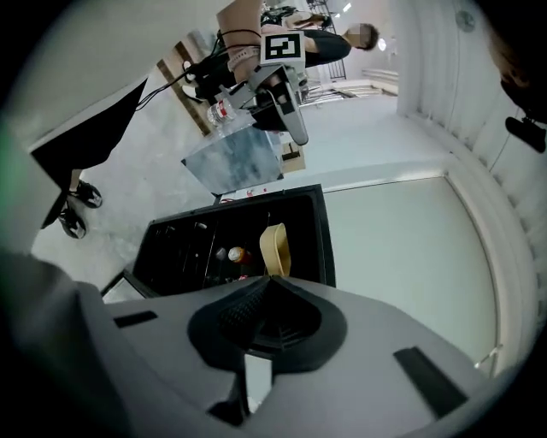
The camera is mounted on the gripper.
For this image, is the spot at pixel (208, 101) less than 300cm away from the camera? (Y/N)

Y.

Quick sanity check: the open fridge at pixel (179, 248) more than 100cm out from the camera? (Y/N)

N.

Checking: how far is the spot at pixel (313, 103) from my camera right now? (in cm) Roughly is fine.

214cm.

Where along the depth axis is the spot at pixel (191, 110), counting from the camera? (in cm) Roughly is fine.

98cm.

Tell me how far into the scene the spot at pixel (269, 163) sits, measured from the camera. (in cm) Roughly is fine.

99cm.

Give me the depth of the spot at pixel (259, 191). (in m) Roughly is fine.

1.17m.

